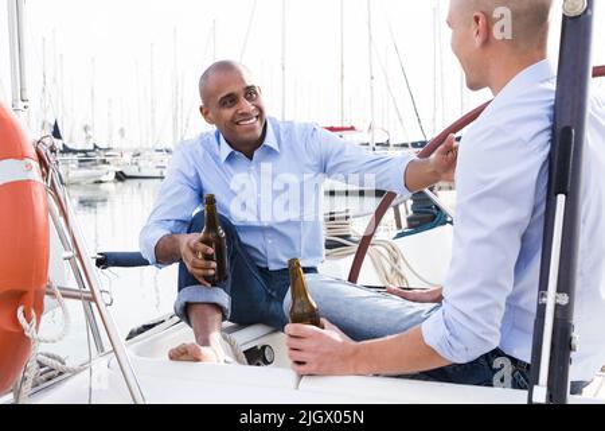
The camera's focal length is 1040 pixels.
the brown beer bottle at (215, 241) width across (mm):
67
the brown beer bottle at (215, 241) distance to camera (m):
2.579
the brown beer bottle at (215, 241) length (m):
0.220
